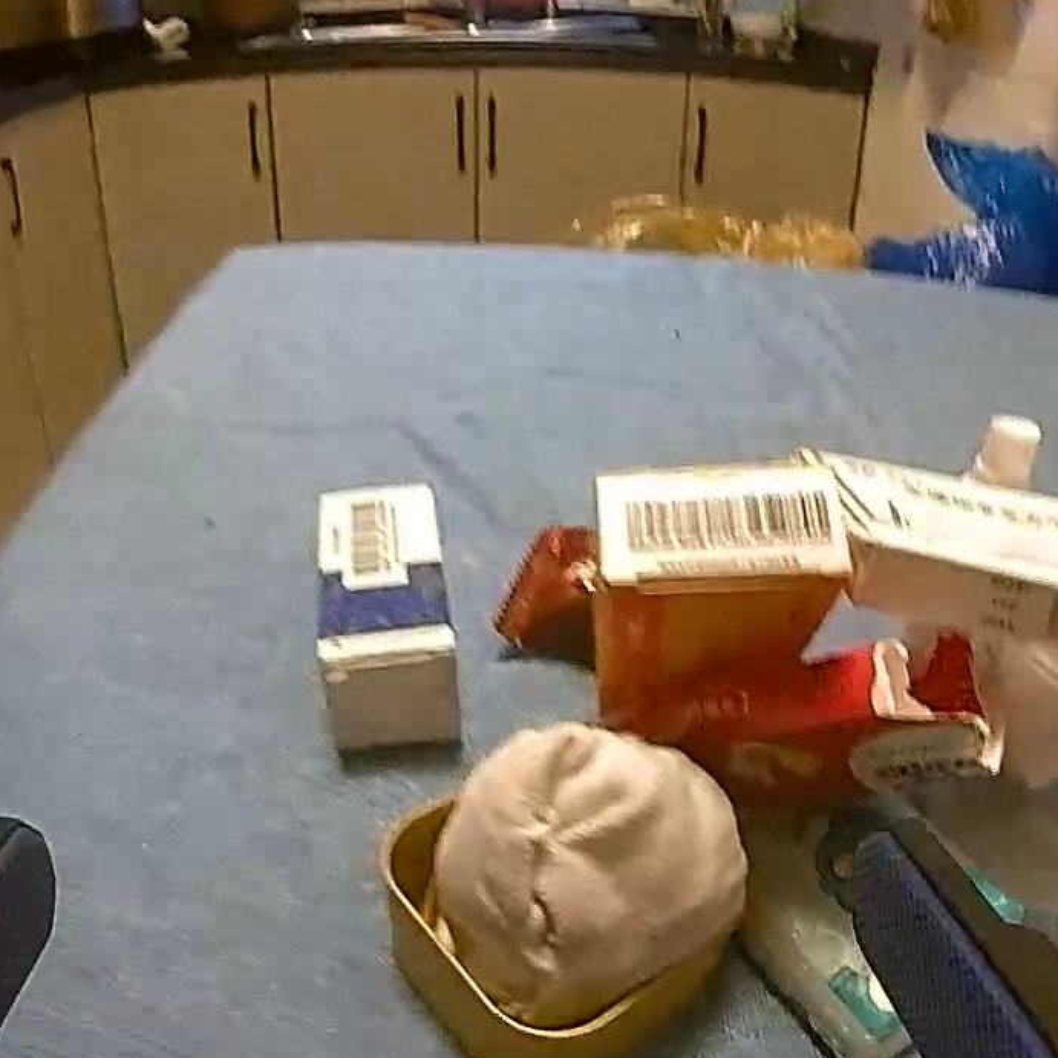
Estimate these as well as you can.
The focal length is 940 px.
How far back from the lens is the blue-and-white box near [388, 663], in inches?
9.4 in
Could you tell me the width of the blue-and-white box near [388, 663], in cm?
3.5 cm
